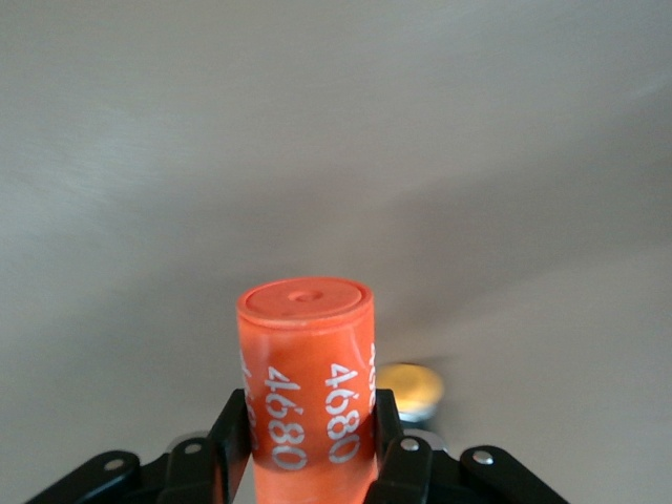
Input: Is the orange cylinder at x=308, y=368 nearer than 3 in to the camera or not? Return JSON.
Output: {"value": false}
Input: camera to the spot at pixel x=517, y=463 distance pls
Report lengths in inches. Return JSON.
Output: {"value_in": 4.1}
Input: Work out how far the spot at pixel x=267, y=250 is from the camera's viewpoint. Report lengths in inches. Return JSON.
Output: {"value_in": 9.3}
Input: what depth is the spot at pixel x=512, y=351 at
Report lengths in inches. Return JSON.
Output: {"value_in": 10.3}
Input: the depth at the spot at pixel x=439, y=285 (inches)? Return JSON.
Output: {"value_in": 9.7}
